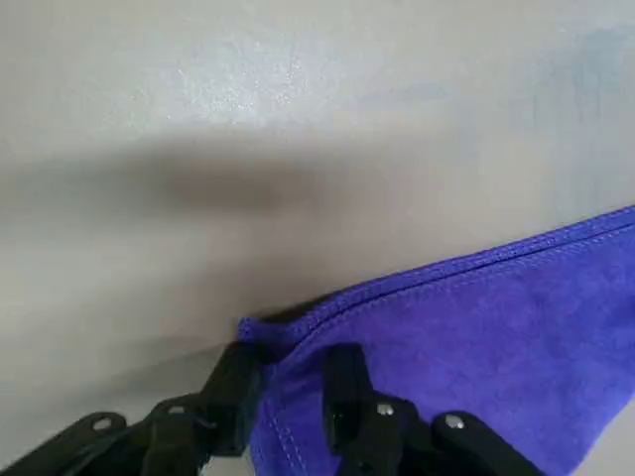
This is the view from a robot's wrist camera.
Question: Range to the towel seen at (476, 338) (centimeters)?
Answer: 18.1

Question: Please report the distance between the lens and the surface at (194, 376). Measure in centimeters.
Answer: 16.7

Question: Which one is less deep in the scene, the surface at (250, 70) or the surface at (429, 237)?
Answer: surface at (250, 70)

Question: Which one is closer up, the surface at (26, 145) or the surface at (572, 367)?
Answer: surface at (26, 145)

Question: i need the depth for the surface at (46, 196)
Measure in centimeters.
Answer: 14.1

